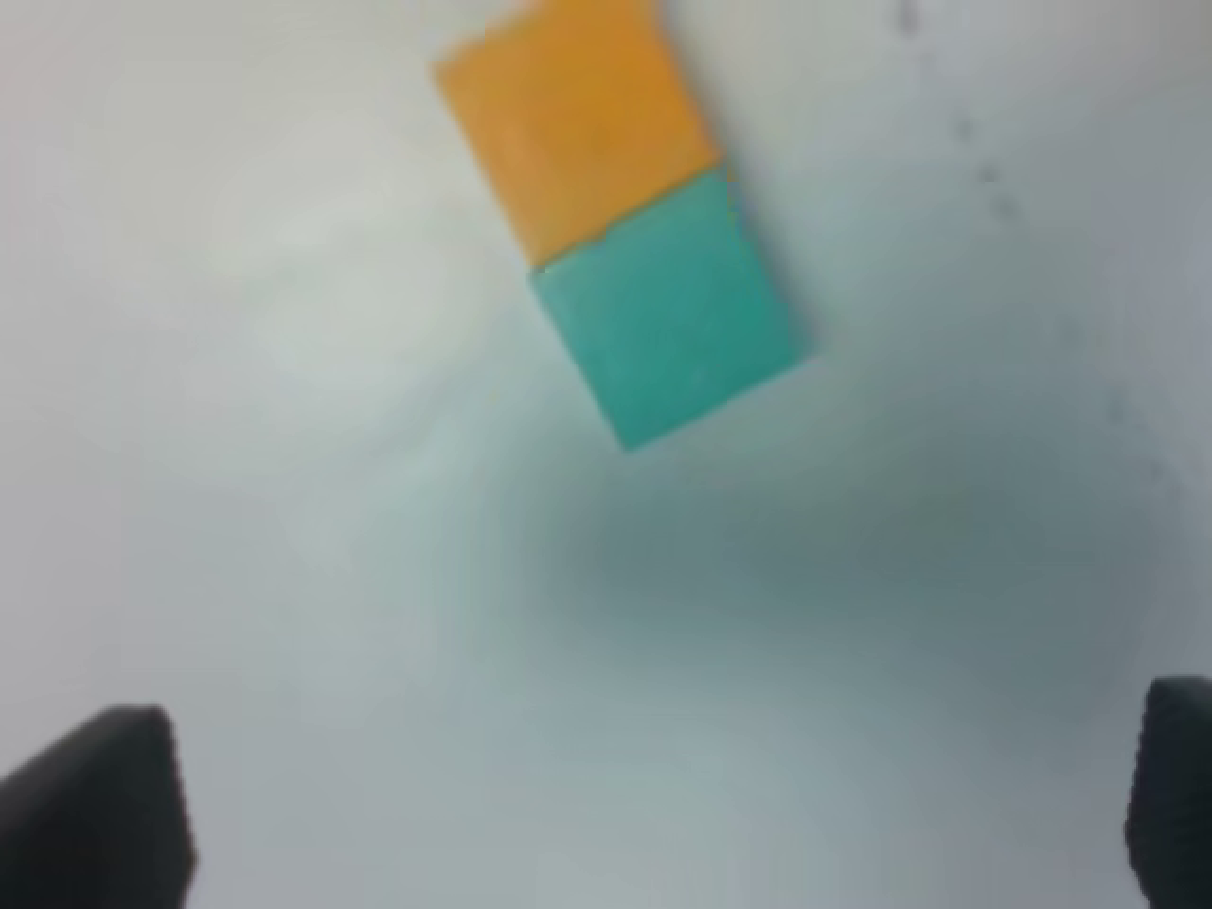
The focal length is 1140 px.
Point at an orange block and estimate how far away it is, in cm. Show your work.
Position in the image: (578, 124)
Edge pixels: (481, 166), (676, 65)
Size in pixels = sqrt((676 - 481)^2 + (166 - 65)^2) = 220 px
True size ≈ 4.6 cm
Distance = focal length * true size / size in pixels = 1140 * 4.6 / 220 = 23.8 cm
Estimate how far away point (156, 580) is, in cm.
26.4
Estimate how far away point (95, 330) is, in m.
0.252
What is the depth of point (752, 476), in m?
0.262
